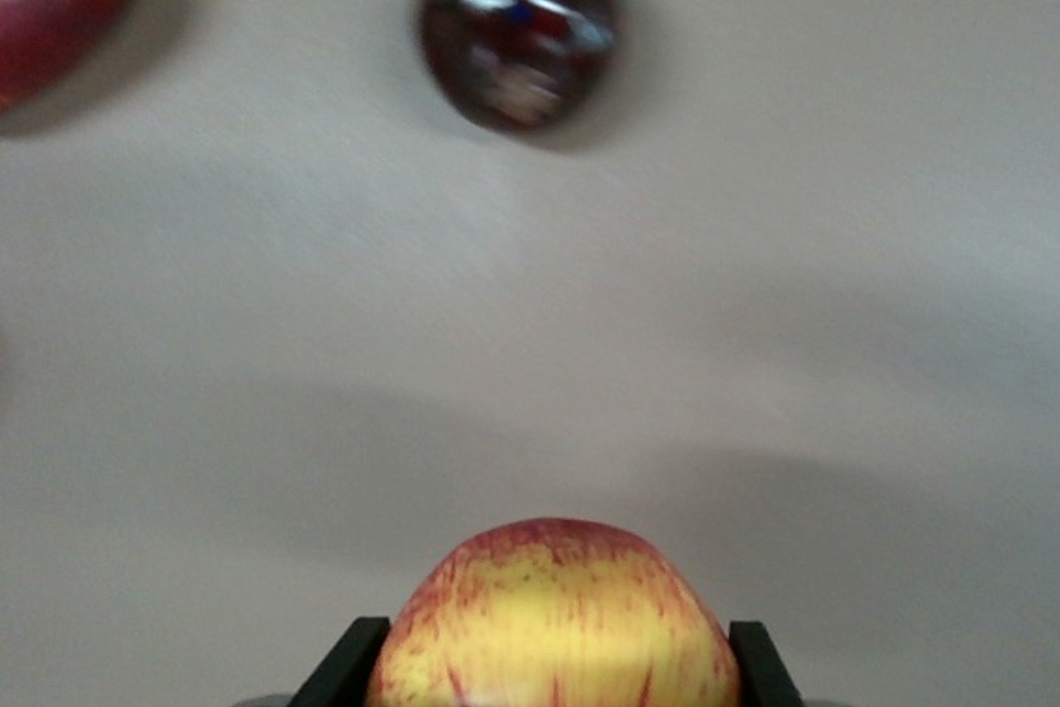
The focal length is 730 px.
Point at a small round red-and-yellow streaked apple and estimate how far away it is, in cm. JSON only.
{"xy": [554, 692], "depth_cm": 10.9}
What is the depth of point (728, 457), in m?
0.267
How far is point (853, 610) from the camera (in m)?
0.275
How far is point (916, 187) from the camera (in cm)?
24.3
